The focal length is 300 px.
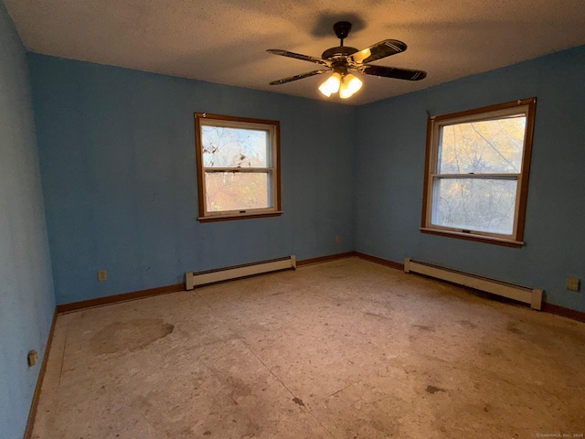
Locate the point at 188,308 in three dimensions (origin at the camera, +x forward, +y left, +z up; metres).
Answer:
(3.12, 1.06, -0.91)

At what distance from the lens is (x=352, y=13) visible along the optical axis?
206cm

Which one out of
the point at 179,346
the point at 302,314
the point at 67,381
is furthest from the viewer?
the point at 302,314

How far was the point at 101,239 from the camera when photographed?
311 cm

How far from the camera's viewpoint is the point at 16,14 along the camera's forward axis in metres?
2.04

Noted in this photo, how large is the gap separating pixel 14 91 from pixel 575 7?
12.3 feet

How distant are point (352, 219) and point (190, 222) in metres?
2.63

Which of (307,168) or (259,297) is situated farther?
(307,168)

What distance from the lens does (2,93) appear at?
5.57 ft

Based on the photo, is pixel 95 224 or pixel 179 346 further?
pixel 95 224

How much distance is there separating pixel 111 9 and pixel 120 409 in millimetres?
2502

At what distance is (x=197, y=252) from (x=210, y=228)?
334mm

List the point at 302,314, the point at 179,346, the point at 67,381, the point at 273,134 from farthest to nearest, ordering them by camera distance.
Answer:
the point at 273,134 → the point at 302,314 → the point at 179,346 → the point at 67,381

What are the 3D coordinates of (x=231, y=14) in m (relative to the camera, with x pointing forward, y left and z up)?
(2.07, 0.41, 1.39)

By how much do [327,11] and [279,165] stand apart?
2.27 m

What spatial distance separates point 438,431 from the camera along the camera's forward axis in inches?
62.4

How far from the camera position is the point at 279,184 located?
420 centimetres

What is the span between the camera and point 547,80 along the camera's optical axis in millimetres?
2842

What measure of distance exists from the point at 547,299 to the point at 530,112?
1824 mm

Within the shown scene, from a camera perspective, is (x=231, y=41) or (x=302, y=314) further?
(x=302, y=314)

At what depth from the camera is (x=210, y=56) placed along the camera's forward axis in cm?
279

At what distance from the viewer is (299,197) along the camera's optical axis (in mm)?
4426

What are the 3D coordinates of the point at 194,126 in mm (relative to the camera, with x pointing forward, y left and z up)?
(3504, 1130, 1067)
